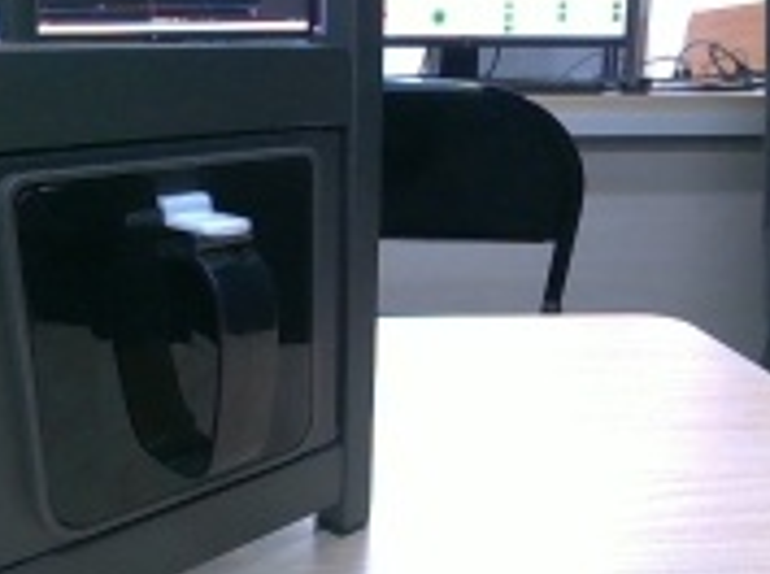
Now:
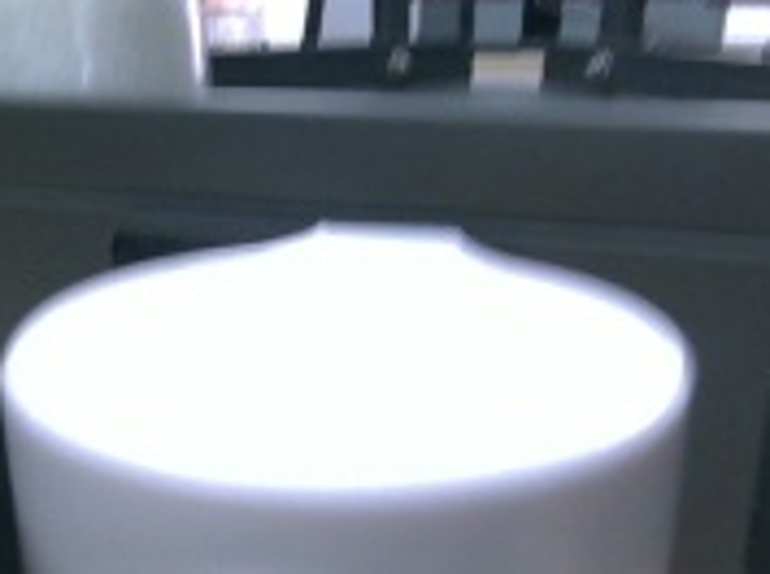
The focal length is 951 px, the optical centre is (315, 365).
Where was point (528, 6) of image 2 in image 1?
[147, 43]
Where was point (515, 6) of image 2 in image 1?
[136, 49]
